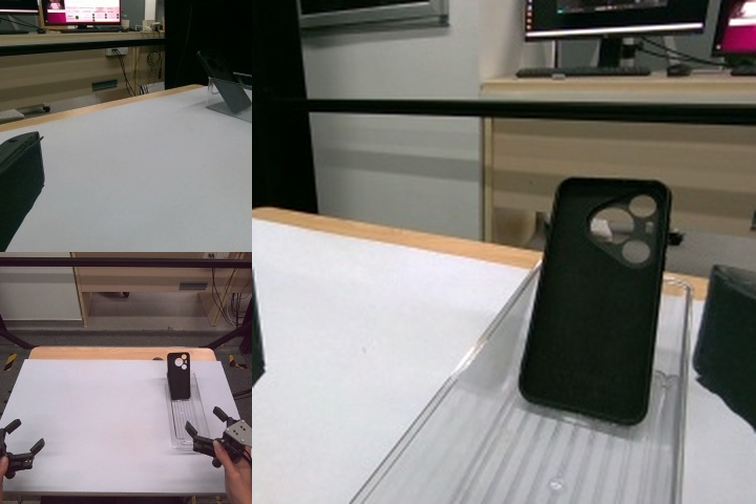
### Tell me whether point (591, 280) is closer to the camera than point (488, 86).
yes

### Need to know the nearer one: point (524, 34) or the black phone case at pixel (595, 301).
the black phone case at pixel (595, 301)

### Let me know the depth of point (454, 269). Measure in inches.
19.4 inches

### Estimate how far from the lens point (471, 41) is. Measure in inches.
56.3 inches

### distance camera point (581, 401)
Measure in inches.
11.7 inches

